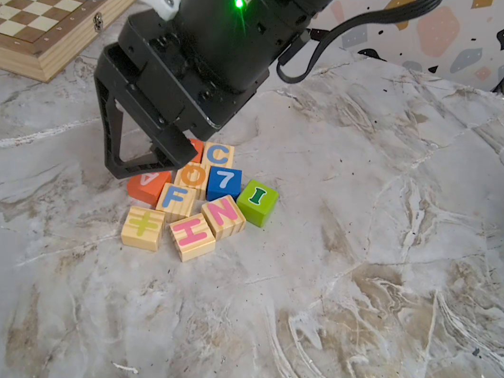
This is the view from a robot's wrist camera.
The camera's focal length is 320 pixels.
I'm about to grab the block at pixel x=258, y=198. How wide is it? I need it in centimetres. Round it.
around 3 cm

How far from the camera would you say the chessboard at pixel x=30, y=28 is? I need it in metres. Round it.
around 0.37 m

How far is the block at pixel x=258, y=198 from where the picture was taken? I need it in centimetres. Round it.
around 28 cm

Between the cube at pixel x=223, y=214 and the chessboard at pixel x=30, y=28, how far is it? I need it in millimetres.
around 319 mm

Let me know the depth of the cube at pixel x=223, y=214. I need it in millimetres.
around 275 mm

